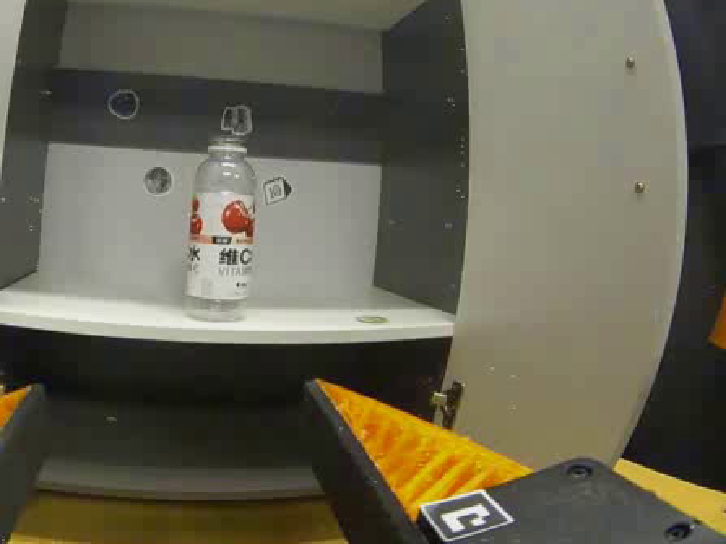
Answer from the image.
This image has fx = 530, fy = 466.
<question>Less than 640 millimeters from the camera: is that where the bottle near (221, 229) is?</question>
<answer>Yes</answer>
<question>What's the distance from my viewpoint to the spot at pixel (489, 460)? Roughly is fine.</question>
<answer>122 millimeters</answer>
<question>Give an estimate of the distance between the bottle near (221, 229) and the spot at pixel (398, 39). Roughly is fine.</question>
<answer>435 millimeters</answer>
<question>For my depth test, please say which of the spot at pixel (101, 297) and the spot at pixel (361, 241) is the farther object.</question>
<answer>The spot at pixel (361, 241)</answer>
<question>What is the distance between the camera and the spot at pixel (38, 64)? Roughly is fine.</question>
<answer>457 millimeters</answer>
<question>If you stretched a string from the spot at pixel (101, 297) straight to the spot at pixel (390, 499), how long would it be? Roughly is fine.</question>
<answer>500 millimeters</answer>
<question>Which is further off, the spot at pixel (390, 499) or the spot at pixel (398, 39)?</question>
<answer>The spot at pixel (398, 39)</answer>
